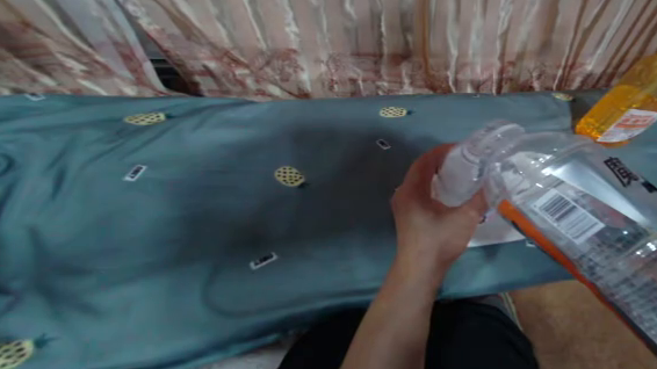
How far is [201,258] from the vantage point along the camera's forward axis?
0.442m

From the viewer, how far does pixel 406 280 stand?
287mm

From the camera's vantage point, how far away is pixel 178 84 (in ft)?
3.880

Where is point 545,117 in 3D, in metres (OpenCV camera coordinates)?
(0.337, -0.133, 0.511)

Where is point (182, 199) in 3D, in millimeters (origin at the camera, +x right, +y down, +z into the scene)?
(-146, 15, 483)

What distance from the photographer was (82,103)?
0.544 meters

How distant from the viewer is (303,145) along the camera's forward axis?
50.8 centimetres

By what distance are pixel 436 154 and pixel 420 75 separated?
2.258 ft

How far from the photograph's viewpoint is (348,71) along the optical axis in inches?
37.08

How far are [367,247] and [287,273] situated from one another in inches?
3.15

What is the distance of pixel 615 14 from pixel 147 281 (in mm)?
1086

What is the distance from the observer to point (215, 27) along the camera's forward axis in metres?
0.865

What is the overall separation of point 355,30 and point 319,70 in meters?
0.171

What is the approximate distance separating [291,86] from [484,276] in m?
0.815

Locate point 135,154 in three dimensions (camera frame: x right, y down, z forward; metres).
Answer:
(-0.208, -0.054, 0.516)

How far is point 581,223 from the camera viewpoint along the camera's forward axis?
0.539ft

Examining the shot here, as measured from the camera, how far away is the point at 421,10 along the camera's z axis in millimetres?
733
